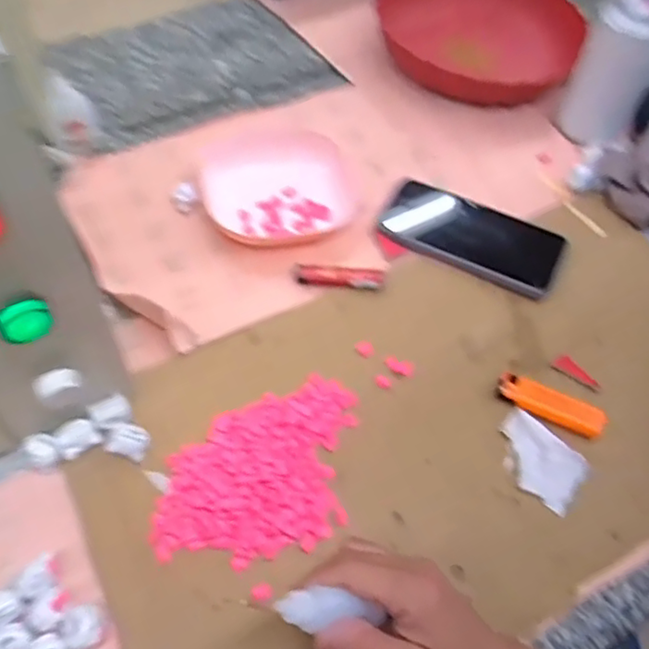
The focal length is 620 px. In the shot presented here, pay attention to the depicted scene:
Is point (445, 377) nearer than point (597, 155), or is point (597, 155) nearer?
point (445, 377)

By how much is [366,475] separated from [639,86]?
464 millimetres

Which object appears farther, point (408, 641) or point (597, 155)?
point (597, 155)

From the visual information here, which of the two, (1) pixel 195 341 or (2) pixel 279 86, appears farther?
(2) pixel 279 86

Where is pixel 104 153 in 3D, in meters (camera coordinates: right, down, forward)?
(-0.218, -0.169, 0.616)

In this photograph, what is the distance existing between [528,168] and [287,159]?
0.245 meters

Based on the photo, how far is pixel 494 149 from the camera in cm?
64.5

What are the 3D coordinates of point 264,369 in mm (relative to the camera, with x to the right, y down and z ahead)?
(-46, 35, 483)

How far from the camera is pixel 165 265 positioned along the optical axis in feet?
1.778

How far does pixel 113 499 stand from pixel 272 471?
107mm

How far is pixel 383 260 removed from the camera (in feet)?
1.823

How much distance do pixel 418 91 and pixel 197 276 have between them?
33.0 cm

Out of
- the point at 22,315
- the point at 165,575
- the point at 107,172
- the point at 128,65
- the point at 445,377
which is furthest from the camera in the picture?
the point at 128,65

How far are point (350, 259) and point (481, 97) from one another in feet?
0.858

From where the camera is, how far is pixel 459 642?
1.085 feet

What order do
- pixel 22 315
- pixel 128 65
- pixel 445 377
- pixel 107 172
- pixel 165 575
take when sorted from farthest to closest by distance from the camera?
pixel 128 65, pixel 107 172, pixel 445 377, pixel 165 575, pixel 22 315

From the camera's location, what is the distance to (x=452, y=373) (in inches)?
19.45

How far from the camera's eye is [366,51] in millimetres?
733

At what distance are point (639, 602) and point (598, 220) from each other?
0.348m

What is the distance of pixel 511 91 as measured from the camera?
652 mm

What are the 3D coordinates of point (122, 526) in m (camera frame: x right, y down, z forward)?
(-0.132, 0.132, 0.408)

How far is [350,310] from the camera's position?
20.45 inches

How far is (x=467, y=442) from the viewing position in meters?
0.465
